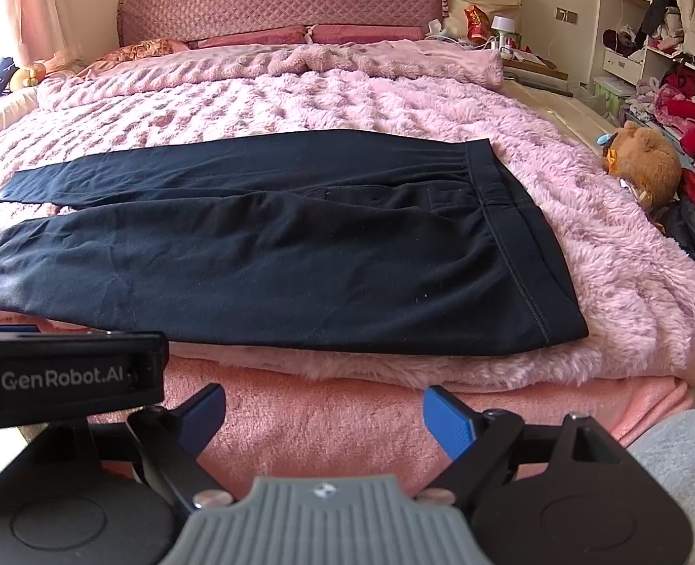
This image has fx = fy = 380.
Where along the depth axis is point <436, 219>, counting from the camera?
14.2 in, roughly.

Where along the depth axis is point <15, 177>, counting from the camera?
22.7 in, roughly.

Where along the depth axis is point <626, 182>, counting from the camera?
19.0 in, roughly.

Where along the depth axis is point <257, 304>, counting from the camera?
12.0 in, roughly.

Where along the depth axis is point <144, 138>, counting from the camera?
24.7 in, roughly.

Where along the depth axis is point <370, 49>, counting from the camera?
45.7 in, roughly.

